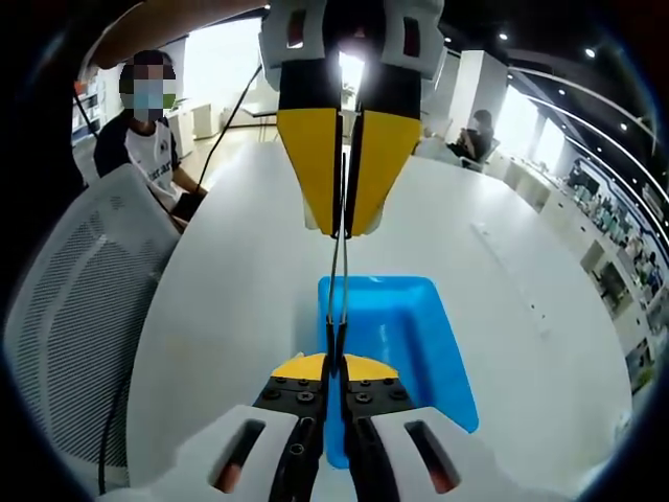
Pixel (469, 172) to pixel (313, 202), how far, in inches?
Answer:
I'd say 38.4 inches.
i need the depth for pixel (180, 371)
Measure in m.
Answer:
Around 0.157 metres.
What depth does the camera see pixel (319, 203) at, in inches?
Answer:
It's 3.0 inches away.
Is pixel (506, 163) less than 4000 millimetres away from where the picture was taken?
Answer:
yes
